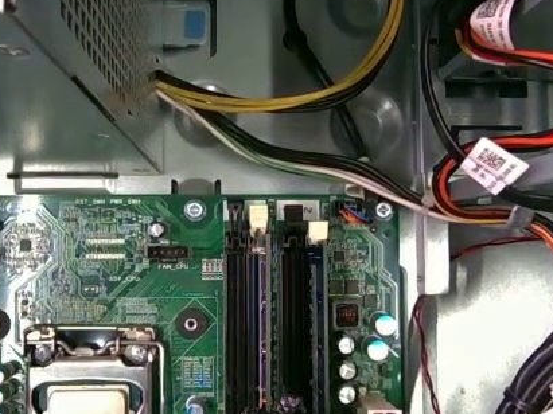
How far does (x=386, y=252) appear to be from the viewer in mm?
210

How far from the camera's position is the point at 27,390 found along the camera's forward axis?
0.615ft

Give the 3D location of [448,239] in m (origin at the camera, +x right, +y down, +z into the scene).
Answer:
(0.071, 0.014, 0.225)

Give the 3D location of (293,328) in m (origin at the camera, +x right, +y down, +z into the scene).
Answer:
(0.006, 0.045, 0.195)

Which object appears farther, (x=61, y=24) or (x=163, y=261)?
(x=163, y=261)

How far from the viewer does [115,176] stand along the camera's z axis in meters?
0.207

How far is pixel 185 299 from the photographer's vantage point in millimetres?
202

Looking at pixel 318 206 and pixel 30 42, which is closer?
pixel 30 42

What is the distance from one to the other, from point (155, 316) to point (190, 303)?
14 millimetres

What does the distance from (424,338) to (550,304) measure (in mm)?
59

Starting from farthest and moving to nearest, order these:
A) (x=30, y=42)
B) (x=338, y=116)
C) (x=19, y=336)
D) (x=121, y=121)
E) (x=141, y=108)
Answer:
1. (x=338, y=116)
2. (x=19, y=336)
3. (x=141, y=108)
4. (x=121, y=121)
5. (x=30, y=42)

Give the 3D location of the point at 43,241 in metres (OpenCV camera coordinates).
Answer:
(-0.089, 0.013, 0.198)

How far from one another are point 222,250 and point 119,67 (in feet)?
0.300

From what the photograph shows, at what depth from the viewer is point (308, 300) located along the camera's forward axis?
18.7cm

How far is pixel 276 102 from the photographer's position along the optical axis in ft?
0.601

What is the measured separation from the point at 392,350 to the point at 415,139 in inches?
3.36

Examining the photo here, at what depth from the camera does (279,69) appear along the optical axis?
0.222 meters

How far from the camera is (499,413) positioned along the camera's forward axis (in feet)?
0.551

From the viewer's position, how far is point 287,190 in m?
0.215

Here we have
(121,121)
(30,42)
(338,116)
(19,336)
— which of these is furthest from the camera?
(338,116)

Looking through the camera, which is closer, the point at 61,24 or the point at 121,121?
the point at 61,24

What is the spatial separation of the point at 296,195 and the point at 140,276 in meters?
0.068

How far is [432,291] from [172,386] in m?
0.108
